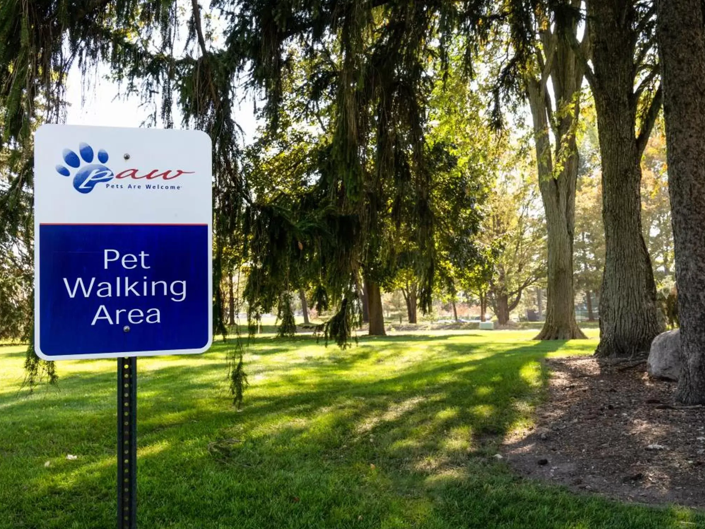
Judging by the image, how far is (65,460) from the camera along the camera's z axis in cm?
555

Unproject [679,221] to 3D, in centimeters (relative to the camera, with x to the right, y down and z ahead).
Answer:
(320, -42, 656)

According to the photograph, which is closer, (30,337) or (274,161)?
(30,337)

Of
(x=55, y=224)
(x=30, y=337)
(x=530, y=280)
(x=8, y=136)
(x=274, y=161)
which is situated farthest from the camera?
(x=530, y=280)

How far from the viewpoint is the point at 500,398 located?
747 centimetres

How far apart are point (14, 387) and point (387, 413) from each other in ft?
19.7

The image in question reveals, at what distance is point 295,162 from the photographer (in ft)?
51.3

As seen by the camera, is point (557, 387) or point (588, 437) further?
point (557, 387)

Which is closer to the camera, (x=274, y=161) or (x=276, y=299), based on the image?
(x=276, y=299)

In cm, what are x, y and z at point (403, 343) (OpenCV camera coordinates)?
(126, 193, 1684)

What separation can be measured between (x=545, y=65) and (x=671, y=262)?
26447 millimetres

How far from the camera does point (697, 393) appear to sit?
6268 mm

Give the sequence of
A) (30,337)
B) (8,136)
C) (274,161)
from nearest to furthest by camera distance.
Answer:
(8,136)
(30,337)
(274,161)

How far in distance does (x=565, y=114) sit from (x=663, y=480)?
27.6ft

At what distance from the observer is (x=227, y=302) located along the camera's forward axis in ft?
17.5

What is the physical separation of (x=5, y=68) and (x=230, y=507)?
3.24 meters

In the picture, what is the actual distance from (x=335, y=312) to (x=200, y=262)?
4282mm

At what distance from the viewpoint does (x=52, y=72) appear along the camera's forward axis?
4.78 m

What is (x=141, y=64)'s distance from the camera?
17.1 feet

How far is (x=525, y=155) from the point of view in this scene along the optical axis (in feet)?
50.8

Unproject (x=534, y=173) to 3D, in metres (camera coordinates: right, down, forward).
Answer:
(5.75, -2.87, 21.25)

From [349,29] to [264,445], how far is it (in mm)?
3649

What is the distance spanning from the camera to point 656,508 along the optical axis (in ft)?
13.7
